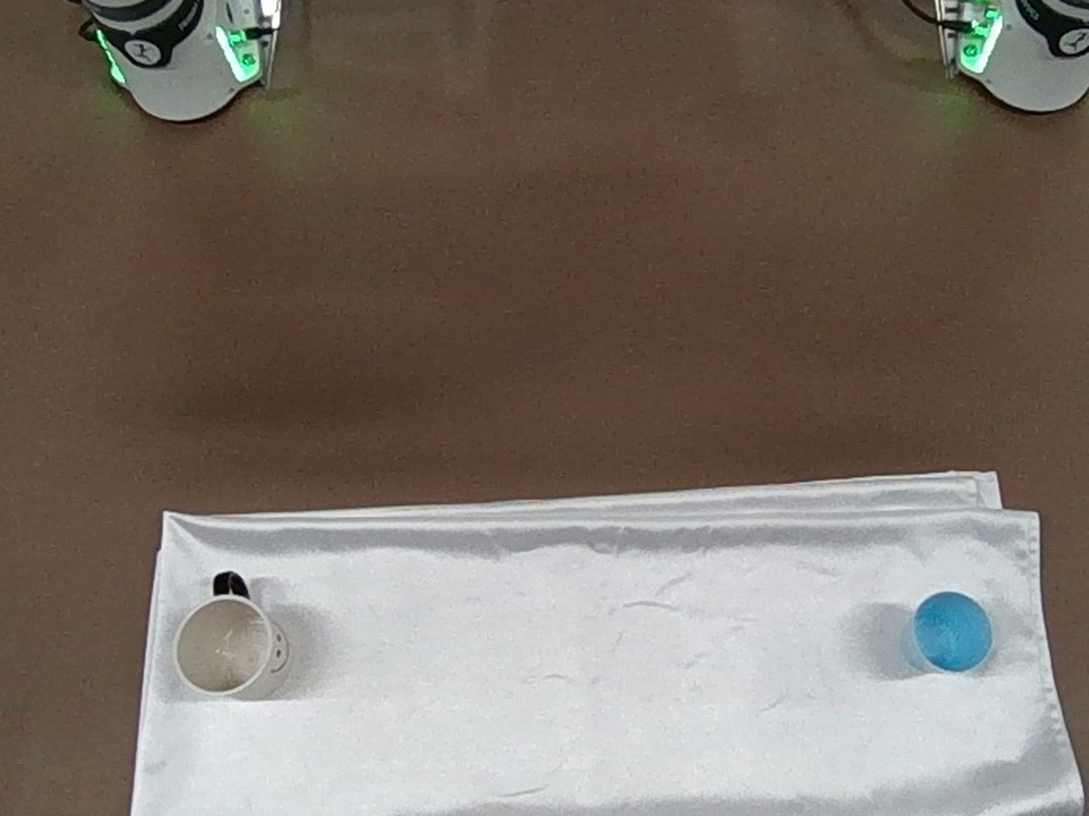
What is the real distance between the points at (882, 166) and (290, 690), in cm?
88.1
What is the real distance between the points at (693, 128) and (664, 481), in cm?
44.2
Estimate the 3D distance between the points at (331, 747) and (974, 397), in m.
0.757
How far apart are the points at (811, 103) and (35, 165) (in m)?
0.942
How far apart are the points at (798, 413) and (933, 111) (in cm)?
43.3
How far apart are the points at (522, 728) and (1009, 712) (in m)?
0.471
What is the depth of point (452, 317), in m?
1.178
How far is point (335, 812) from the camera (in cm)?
99.5
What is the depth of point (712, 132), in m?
1.248
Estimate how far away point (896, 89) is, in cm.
126.4
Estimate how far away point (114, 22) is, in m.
1.131
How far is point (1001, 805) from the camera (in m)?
0.962
